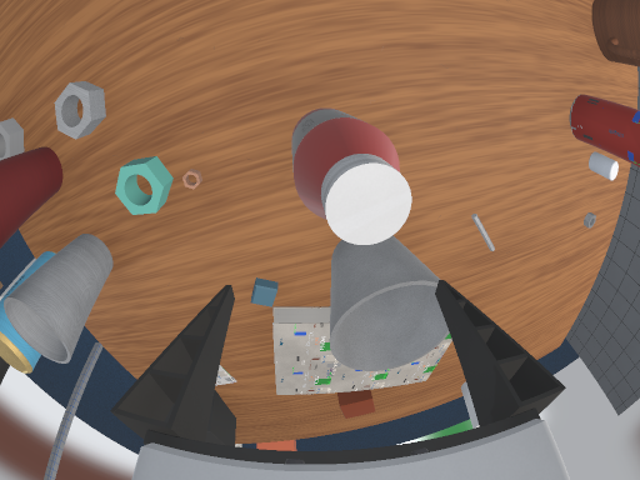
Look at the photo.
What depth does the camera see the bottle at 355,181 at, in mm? Maybe 85 millimeters.
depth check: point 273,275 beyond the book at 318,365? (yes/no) No.
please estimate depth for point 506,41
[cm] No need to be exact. 15 centimeters, roughly.
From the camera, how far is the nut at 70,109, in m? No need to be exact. Approximately 0.14 meters.
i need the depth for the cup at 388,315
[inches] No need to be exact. 9 inches.
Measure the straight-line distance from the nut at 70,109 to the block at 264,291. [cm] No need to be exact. Best guess: 23 centimeters.
